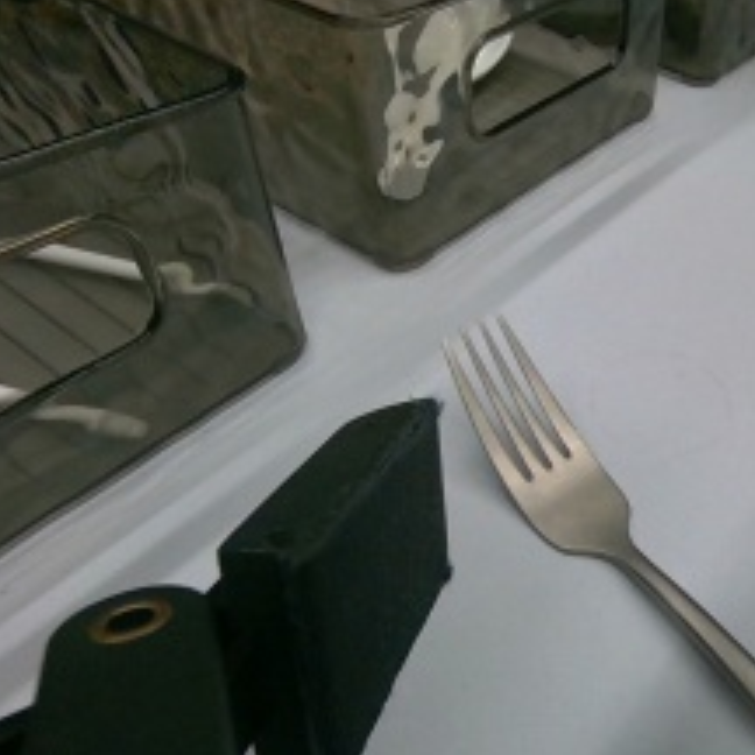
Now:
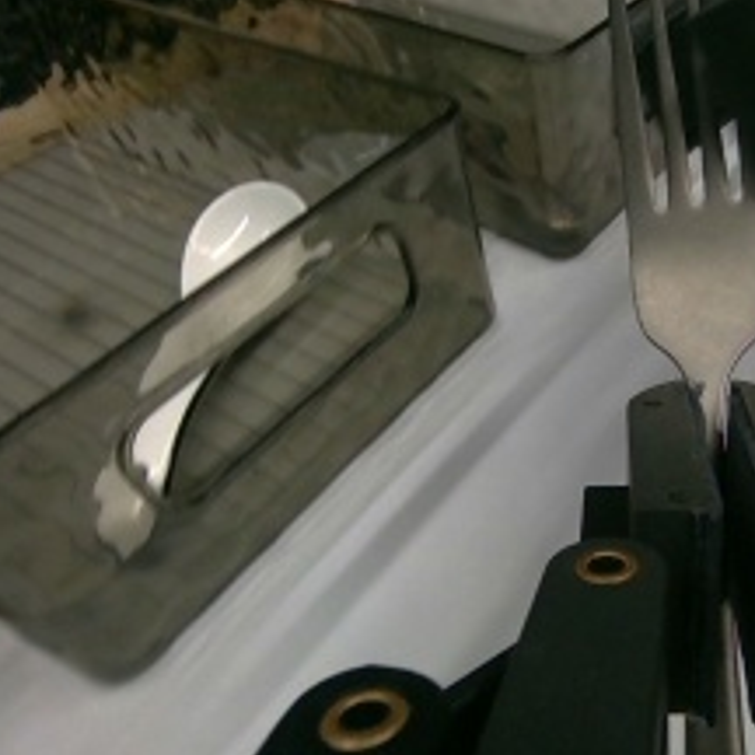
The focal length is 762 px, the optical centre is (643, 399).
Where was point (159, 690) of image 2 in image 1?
[428, 280]
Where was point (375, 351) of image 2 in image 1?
[591, 85]
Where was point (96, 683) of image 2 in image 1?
[378, 272]
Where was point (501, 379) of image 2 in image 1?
[661, 147]
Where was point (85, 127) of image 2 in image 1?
out of view
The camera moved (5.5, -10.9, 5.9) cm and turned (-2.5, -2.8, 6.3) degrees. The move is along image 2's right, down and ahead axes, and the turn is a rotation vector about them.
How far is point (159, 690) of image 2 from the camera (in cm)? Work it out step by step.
Match in image 1: (428, 280)
Lens distortion: small
Without the rotation = (428, 280) rotated by (2.5, 2.8, -6.3) degrees = (453, 270)
Parallax in y = 270 - 690 = -420 px
Pixels from centre = 270 - 399 = -129 px
Depth = (focal length · move down - pixels from centre · move ahead) / parallax = (762 · (-10.9) - (-129) · 5.9) / (-420) = (-8305.8 - (-761.1)) / (-420) = -7544.7 / (-420) = 18.0 cm
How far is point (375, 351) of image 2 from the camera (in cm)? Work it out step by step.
Match in image 1: (591, 85)
Lens distortion: small
Without the rotation = (591, 85) rotated by (2.5, 2.8, -6.3) degrees = (591, 52)
Parallax in y = 52 - 351 = -299 px
Pixels from centre = 52 - 399 = -347 px
Depth = (focal length · move down - pixels from centre · move ahead) / parallax = (762 · (-10.9) - (-347) · 5.9) / (-299) = (-8305.8 - (-2047.3)) / (-299) = -6258.5 / (-299) = 20.9 cm
